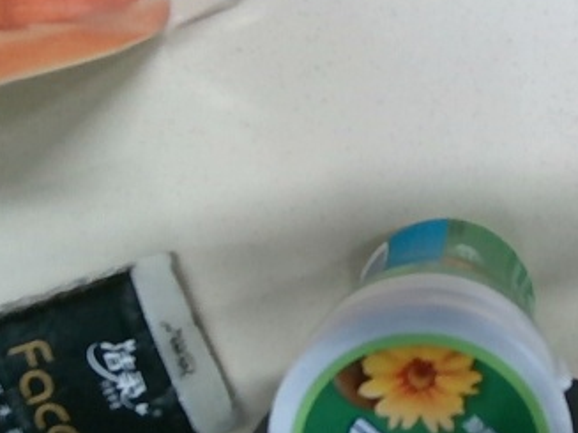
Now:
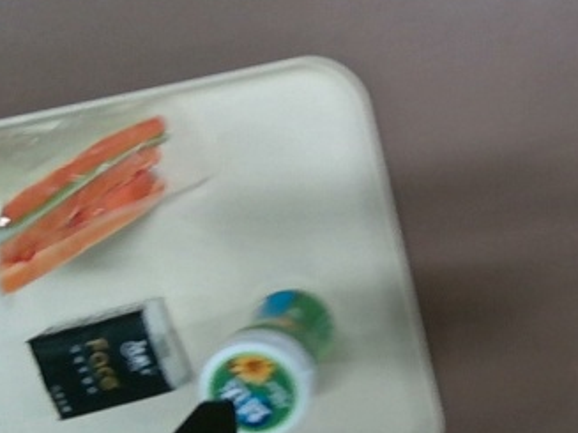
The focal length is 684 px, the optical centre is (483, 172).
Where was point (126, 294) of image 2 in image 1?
[92, 244]
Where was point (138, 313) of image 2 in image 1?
[121, 280]
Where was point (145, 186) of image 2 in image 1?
out of view
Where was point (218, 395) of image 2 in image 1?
out of view
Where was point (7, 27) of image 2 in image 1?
out of view
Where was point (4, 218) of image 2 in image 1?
out of view
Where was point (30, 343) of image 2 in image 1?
out of view
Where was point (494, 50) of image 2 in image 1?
out of view
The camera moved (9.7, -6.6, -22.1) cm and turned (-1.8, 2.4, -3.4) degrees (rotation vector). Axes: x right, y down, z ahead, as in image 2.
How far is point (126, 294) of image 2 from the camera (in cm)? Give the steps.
In image 1: (92, 244)
Lens distortion: small
With the camera's turn undone = (92, 244) rotated by (1.8, -2.4, 3.4) degrees = (51, 199)
Disparity in y = 199 - 294 = -95 px
Pixels from centre = 199 - 172 = 27 px
Depth = (focal length · move down - pixels from centre · move ahead) / disparity = (684 · (-6.6) - 27 · (-22.1)) / (-95) = (-4514.4 - (-596.7)) / (-95) = -3917.7 / (-95) = 41.2 cm
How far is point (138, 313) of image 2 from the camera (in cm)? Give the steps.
In image 1: (121, 280)
Lens distortion: small
With the camera's turn undone = (121, 280) rotated by (1.8, -2.4, 3.4) degrees = (80, 237)
Disparity in y = 237 - 313 = -76 px
Pixels from centre = 237 - 172 = 65 px
Depth = (focal length · move down - pixels from centre · move ahead) / disparity = (684 · (-6.6) - 65 · (-22.1)) / (-76) = (-4514.4 - (-1436.5)) / (-76) = -3077.9 / (-76) = 40.5 cm
